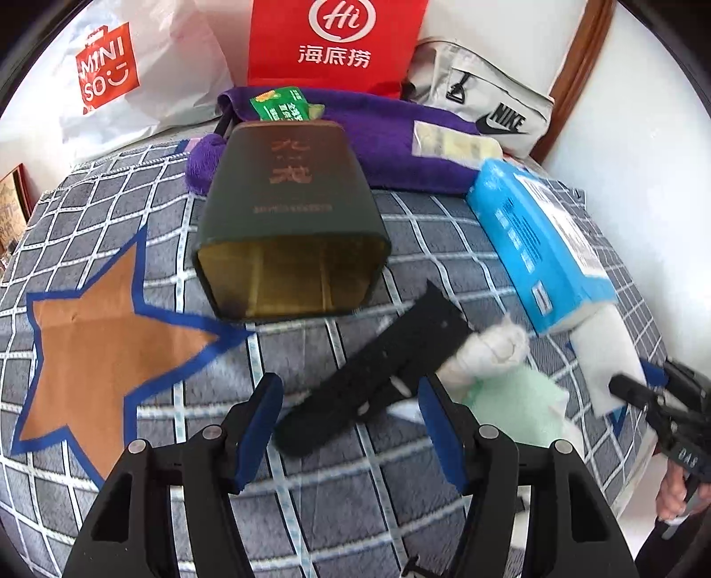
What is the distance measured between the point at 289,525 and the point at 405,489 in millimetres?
56

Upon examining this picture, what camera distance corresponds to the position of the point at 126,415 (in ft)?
0.31

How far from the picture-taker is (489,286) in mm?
189

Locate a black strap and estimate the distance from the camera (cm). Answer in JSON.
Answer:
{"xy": [378, 369], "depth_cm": 13.4}

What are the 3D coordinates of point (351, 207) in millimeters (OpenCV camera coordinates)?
(0, -41, 106)

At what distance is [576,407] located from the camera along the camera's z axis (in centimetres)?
14.6

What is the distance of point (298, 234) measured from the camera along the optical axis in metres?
0.09

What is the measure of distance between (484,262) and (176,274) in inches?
8.79

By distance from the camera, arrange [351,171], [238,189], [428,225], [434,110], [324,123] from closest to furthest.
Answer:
[238,189]
[351,171]
[324,123]
[428,225]
[434,110]

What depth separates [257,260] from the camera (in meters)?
0.10

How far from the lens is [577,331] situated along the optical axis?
0.17m

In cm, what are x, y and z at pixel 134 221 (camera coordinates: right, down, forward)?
(-16.8, -6.8, 15.5)

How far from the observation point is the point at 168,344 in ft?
0.39

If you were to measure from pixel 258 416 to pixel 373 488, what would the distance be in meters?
0.06

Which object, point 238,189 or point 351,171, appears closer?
point 238,189

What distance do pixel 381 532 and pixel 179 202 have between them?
0.25 meters

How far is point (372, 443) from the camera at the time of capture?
0.12 m

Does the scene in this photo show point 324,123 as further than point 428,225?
No
